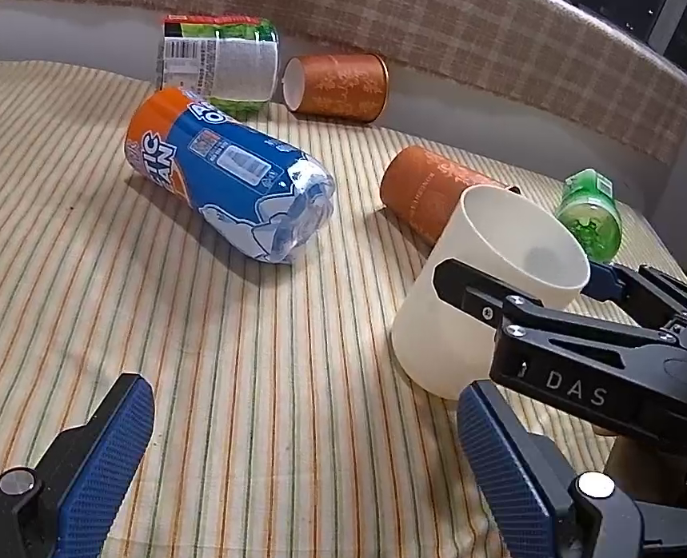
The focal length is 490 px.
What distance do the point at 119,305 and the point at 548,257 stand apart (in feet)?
0.73

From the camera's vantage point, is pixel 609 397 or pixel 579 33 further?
pixel 579 33

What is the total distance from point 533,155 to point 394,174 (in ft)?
1.04

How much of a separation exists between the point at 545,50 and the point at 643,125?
0.20 metres

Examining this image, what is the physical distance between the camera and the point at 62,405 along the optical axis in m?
0.18

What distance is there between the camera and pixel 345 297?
28.7cm

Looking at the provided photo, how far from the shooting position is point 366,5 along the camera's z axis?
1.380ft

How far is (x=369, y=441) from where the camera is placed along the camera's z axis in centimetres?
22.2

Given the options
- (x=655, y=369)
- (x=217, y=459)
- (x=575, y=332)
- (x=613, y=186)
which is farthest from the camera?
(x=613, y=186)

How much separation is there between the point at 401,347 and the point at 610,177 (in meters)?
0.53

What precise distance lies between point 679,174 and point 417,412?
0.66 m

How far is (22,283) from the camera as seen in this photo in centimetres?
21.1

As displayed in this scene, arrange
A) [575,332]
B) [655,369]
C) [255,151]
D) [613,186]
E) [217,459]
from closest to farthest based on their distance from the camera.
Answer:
[655,369] < [575,332] < [217,459] < [255,151] < [613,186]

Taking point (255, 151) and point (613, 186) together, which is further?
point (613, 186)

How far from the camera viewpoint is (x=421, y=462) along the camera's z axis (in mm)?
222

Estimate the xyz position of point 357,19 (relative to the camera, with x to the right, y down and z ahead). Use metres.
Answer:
(0.018, -0.250, 0.430)

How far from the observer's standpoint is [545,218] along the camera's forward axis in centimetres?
24.3

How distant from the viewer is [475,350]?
22.6 centimetres

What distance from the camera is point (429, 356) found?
242 mm

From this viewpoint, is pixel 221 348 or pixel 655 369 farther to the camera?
pixel 221 348

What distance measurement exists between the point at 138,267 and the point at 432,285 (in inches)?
6.02

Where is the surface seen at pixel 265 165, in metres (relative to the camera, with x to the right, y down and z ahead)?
(-0.040, -0.058, 0.245)

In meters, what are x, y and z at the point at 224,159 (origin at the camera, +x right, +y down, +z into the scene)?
(-0.062, -0.063, 0.250)
